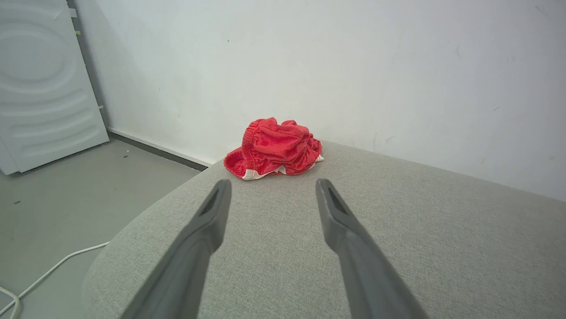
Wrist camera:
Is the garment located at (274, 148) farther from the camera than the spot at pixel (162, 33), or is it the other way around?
the spot at pixel (162, 33)
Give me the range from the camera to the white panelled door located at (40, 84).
roughly 0.902 meters
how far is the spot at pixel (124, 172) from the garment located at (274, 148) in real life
roughly 0.987 meters
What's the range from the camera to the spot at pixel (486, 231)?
roughly 0.270 meters
